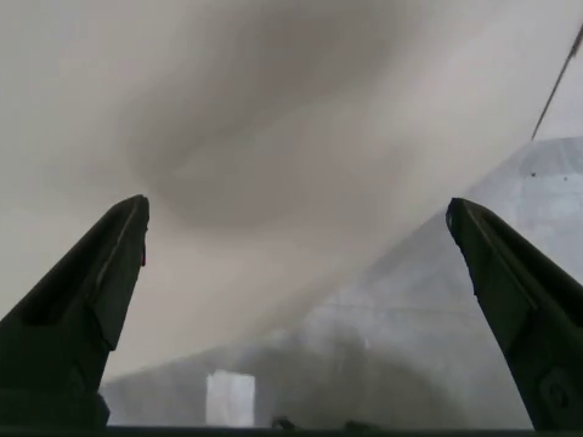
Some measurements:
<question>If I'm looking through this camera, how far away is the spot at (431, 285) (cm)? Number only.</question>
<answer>61.9</answer>
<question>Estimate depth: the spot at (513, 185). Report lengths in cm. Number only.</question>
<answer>57.9</answer>
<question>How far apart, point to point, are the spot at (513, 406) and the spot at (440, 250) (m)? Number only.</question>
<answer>0.241</answer>
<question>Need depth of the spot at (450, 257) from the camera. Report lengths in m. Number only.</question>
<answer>0.609</answer>
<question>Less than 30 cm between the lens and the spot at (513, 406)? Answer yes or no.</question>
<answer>No.</answer>
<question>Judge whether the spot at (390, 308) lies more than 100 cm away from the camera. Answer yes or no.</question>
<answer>No.</answer>
